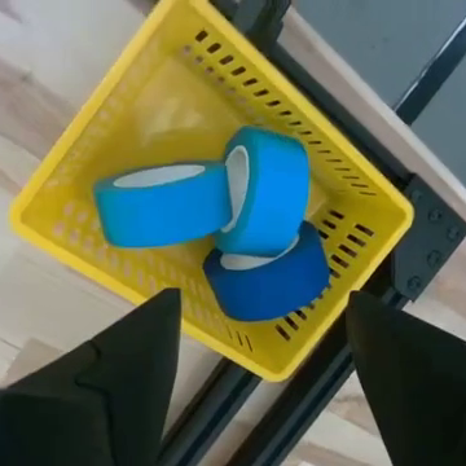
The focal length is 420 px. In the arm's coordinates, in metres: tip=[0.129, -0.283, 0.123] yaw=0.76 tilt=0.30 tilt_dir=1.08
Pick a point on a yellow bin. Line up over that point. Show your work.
Yellow bin: pixel (64, 201)
Where the gripper would land: (202, 235)
Gap right in the picture: about -0.057 m
Gap up in the picture: about 0.010 m
Picture right, in the arm's axes = (cos(yaw), sin(yaw)) = (cos(0.76), sin(0.76)) = (0.725, 0.689)
Picture up, in the arm's axes = (-sin(yaw), cos(yaw)) = (-0.689, 0.725)
Move = gap right * picture right + gap up * picture up = -0.057 * (0.725, 0.689) + 0.010 * (-0.689, 0.725) = (-0.048, -0.032) m
Target = tip + move = (0.129, -0.283) + (-0.048, -0.032) = (0.081, -0.315) m
Length of the move = sqrt((-0.048)^2 + (-0.032)^2) = 0.058 m
Lined up already (within 0.02 m)? 0.058 >= 0.02, so no
